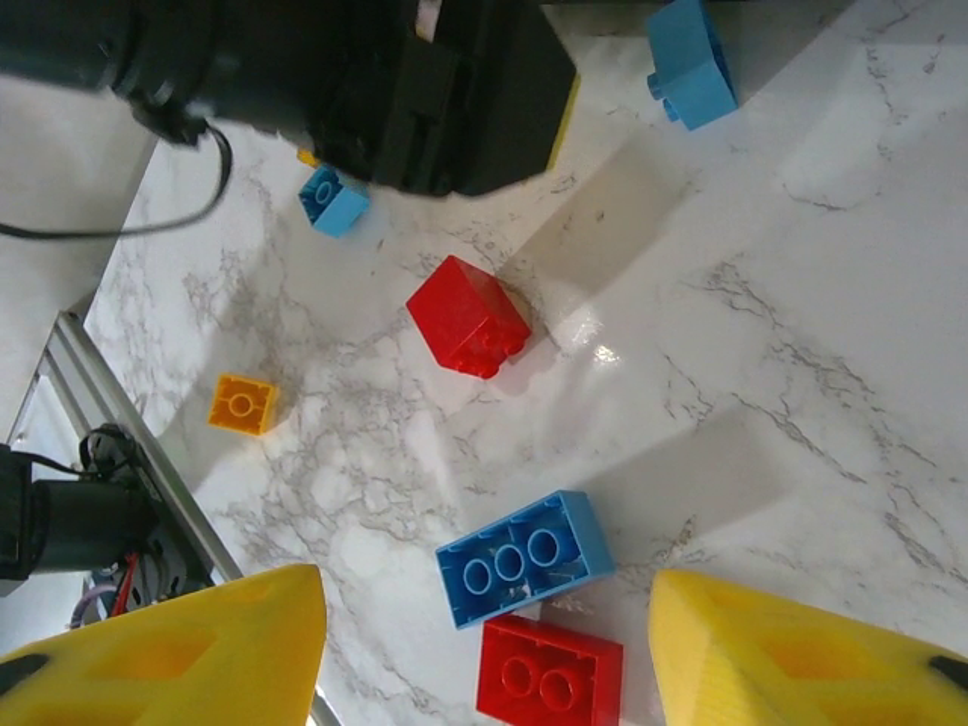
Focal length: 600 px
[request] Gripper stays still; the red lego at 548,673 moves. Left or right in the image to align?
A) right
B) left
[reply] B
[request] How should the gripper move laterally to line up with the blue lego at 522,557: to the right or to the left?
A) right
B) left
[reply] A
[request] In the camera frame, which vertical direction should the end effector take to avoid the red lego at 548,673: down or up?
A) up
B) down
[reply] A
